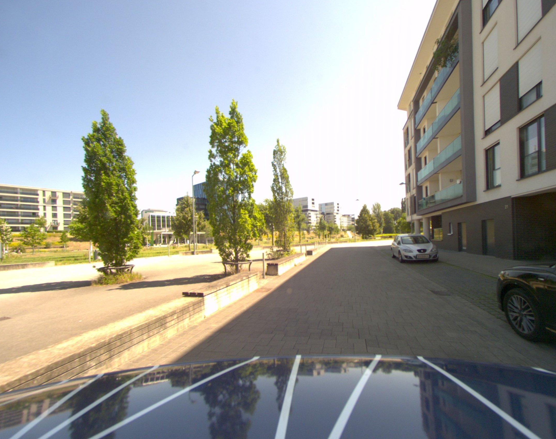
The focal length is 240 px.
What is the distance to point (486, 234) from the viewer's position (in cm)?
1222

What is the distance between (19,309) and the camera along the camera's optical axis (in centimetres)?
735

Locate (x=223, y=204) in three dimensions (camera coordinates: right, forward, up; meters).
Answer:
(-2.03, 9.26, 0.55)

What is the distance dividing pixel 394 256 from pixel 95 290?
14591mm

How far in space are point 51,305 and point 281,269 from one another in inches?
290

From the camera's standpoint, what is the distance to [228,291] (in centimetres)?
574

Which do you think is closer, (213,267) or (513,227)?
(513,227)

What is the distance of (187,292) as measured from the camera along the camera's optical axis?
779 cm

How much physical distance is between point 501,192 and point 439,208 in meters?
6.62

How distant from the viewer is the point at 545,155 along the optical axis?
8347 mm

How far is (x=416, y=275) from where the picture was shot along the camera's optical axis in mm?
8637

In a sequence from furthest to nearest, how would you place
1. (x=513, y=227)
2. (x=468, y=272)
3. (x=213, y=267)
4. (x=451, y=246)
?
(x=451, y=246) → (x=213, y=267) → (x=513, y=227) → (x=468, y=272)

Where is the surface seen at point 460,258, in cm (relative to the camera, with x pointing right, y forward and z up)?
(1020, 1218, -215)

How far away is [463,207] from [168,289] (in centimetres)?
1730

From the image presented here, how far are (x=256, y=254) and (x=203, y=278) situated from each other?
1205 centimetres

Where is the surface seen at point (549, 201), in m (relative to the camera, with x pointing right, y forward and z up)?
(11.94, 9.42, 0.83)

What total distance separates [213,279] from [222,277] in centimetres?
34

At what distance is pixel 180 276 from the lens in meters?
11.3

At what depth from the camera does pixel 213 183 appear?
30.2 ft

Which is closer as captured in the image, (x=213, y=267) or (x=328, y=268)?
(x=328, y=268)

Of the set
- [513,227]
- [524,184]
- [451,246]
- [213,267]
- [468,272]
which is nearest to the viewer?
[468,272]

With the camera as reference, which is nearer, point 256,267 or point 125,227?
point 125,227

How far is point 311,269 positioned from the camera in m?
11.8
